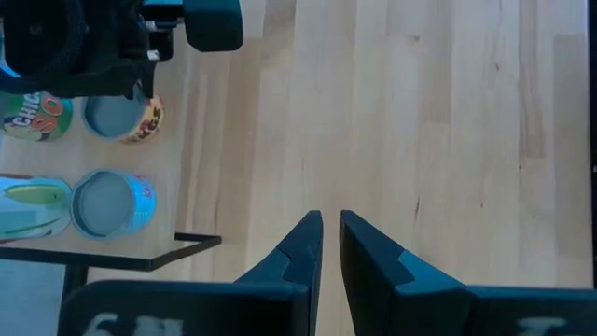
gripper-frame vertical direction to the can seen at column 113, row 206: down
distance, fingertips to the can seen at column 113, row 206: 0.24 m
